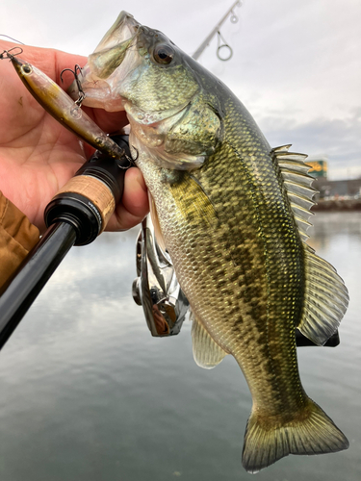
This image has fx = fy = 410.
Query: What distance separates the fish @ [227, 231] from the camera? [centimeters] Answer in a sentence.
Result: The fish @ [227, 231] sits 23.1 centimeters from the camera.
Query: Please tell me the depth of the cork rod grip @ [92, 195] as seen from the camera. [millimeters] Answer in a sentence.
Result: The z-distance from the camera to the cork rod grip @ [92, 195] is 212 millimeters.
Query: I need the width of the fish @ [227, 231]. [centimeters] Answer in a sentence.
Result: From the image, the width of the fish @ [227, 231] is estimated at 8.9 centimeters.
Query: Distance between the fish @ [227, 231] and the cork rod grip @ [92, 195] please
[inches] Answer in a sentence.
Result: A string stretched from the fish @ [227, 231] to the cork rod grip @ [92, 195] would measure 3.0 inches.
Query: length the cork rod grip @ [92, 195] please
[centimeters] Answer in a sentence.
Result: Based on the photo, the length of the cork rod grip @ [92, 195] is estimated at 2.8 centimeters.
